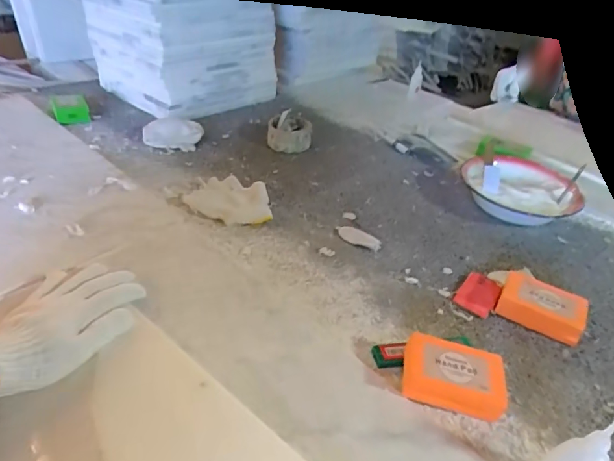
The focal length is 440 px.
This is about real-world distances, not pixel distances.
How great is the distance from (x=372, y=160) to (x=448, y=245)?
24.5 cm

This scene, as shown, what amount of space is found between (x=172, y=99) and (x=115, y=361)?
0.583 meters

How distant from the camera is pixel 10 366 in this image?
1.199ft

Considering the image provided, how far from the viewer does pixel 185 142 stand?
2.652 feet

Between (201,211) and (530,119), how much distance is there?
0.844 meters

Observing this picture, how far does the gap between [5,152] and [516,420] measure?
0.877 metres

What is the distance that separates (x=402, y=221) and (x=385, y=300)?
0.582 feet

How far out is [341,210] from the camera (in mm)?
685

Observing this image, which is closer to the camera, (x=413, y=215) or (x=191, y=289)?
(x=191, y=289)

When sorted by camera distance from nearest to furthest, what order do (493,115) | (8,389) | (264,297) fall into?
(8,389) < (264,297) < (493,115)

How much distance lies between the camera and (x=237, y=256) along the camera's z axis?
56.9 centimetres

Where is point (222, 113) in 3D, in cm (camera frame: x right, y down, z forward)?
(-17.8, -24.6, 93.1)

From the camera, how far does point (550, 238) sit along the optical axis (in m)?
0.678

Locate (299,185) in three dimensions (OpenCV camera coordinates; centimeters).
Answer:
(-1.2, -7.4, 72.8)

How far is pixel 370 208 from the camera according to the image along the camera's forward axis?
69.8cm

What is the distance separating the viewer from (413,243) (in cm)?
64.1

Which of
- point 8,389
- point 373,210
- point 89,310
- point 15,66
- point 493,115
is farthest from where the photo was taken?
point 15,66

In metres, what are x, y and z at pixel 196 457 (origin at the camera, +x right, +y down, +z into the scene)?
(-0.090, 0.184, 0.359)

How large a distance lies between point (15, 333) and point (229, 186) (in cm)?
34.3

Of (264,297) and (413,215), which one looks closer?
(264,297)

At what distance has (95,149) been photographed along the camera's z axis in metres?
0.800

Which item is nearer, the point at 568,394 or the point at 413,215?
the point at 568,394

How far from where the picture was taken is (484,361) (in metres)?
0.435
